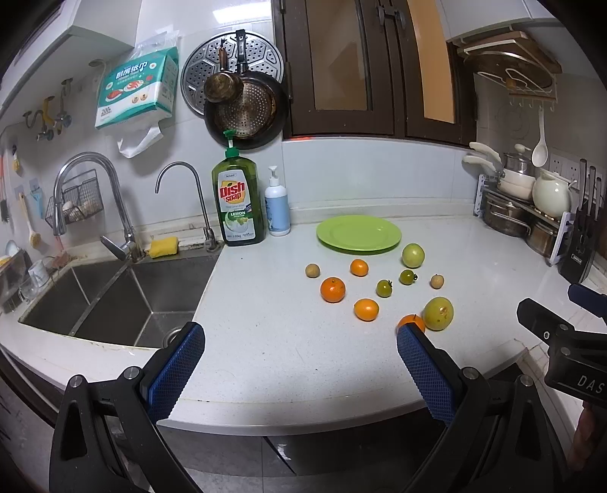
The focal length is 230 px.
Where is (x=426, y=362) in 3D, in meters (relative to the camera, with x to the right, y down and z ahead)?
(0.051, 0.043, 0.078)

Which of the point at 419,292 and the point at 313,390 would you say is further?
the point at 419,292

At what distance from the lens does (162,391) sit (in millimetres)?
64

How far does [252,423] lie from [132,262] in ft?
2.093

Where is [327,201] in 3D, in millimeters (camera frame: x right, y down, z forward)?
(80, -168, 686)

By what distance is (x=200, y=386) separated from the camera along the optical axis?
245 mm

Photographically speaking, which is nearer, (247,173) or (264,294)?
(264,294)

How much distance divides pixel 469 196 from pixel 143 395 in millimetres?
994

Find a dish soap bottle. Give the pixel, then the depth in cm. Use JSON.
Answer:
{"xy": [236, 205], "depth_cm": 53.5}

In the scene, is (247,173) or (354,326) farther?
(247,173)

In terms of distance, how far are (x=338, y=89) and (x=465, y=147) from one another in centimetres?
54.2

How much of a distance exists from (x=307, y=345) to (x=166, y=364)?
253mm

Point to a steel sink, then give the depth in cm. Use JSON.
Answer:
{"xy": [113, 300], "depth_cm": 49.3}

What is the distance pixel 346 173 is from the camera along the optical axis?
0.647 m

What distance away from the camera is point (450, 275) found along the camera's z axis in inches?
16.21

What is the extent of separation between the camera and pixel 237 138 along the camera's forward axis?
1.766 feet

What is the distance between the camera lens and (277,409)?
0.726ft

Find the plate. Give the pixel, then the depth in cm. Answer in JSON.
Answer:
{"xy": [359, 233], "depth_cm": 59.9}

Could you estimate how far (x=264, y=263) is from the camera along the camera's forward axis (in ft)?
1.660

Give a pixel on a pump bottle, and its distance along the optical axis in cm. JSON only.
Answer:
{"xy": [276, 209], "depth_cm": 58.7}

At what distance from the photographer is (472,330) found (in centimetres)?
28.1
